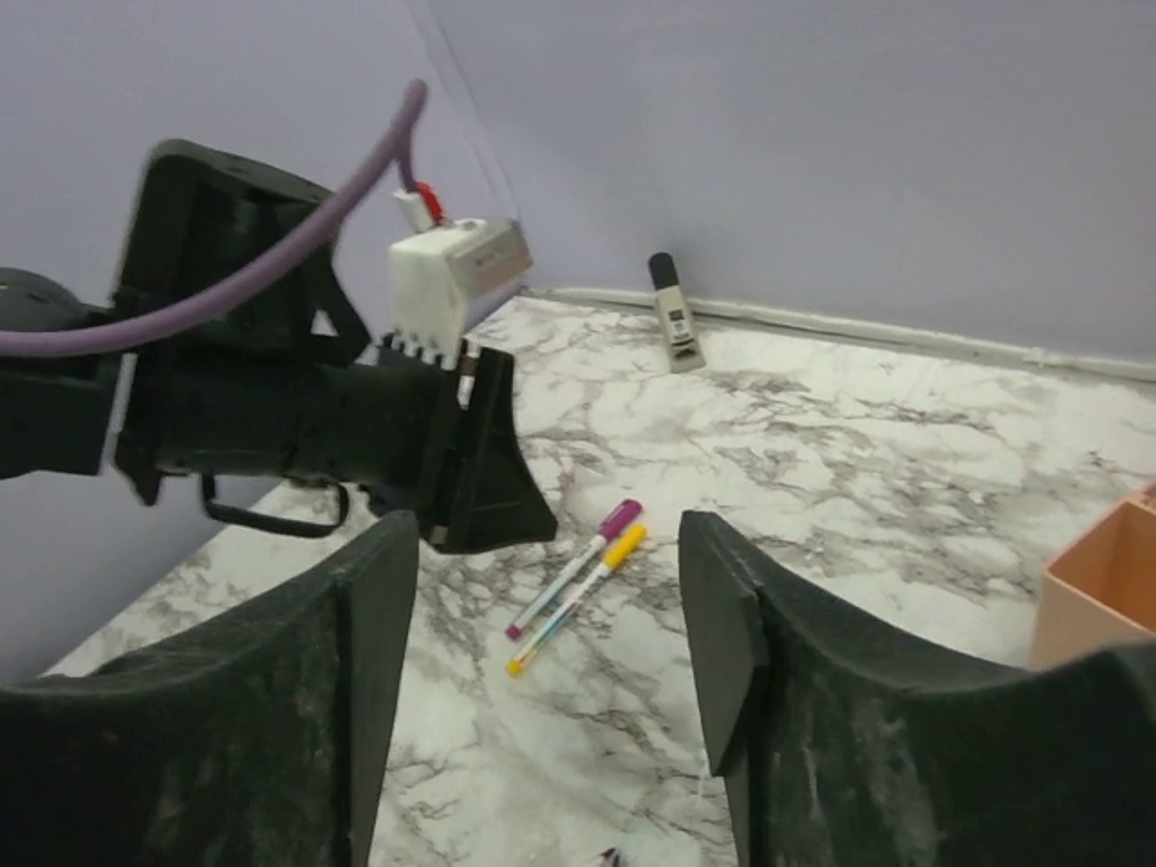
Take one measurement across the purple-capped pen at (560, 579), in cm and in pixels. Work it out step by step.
Physical size ~ 13.8 cm
Edges: (506, 635), (637, 502)
Size in the image = sqrt((637 - 506)**2 + (635 - 502)**2) = 187 px
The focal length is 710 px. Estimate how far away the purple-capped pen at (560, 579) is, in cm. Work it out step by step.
Distance from the camera = focal length * physical size / size in the image = 710 * 13.8 / 187 = 52.4 cm
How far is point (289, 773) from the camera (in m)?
0.08
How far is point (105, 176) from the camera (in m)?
0.59
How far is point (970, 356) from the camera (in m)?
0.58
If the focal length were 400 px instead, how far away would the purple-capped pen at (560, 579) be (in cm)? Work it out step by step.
Distance from the camera = focal length * physical size / size in the image = 400 * 13.8 / 187 = 29.5 cm
